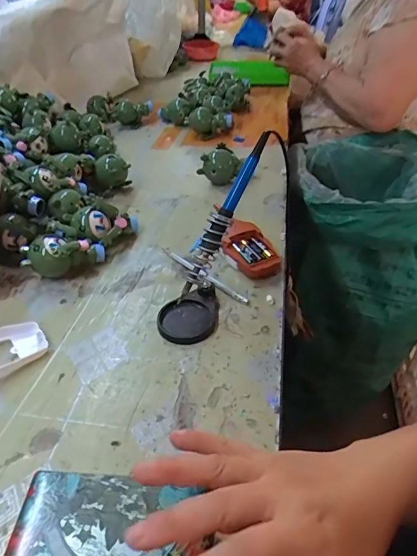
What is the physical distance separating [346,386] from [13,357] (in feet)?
2.532

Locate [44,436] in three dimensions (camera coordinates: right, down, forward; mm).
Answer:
(-153, 148, 383)

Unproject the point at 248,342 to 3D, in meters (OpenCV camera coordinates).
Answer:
(0.045, 0.074, 0.467)

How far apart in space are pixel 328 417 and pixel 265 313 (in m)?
0.762

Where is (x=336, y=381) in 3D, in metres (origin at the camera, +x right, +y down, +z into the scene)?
(0.297, 0.240, 0.951)

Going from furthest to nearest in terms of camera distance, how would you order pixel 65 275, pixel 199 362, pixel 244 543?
pixel 65 275
pixel 199 362
pixel 244 543

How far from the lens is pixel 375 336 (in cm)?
90.1

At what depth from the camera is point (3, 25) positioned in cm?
80.0

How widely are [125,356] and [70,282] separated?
159 mm

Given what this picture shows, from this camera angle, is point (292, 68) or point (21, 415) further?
point (292, 68)

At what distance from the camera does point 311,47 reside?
1078 millimetres

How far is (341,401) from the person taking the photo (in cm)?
107.1

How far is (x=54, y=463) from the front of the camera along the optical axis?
363 millimetres

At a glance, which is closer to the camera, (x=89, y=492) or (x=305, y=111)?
(x=89, y=492)

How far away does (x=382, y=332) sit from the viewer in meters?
0.896

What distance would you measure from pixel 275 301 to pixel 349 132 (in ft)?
2.284

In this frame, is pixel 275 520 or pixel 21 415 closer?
pixel 275 520

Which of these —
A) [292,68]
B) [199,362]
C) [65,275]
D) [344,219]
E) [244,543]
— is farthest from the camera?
[292,68]

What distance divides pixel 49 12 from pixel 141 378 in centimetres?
86.8

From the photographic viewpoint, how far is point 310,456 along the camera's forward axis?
26.1cm

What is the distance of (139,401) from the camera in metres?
0.408

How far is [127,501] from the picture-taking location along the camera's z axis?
0.818ft

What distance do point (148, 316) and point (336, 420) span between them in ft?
2.760
